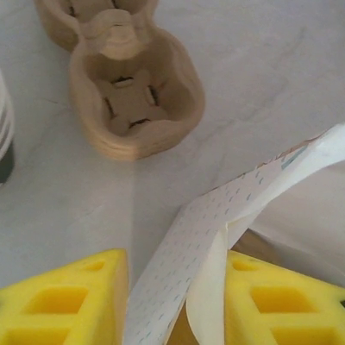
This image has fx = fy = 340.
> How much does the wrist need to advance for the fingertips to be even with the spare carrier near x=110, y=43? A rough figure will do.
9 inches
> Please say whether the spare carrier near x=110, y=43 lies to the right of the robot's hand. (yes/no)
No
